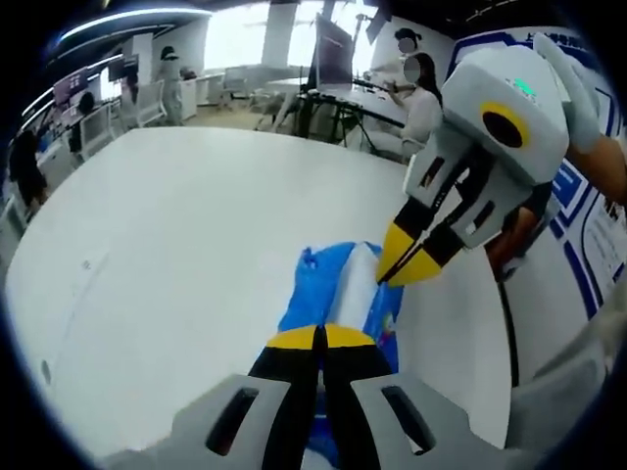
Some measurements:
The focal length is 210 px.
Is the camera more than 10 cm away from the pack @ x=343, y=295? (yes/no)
Yes

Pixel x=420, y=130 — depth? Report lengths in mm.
1125 mm

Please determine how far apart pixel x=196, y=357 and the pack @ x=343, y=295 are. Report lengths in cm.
13.9 cm

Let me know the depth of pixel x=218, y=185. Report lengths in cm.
29.3 cm

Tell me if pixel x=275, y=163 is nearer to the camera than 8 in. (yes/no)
No

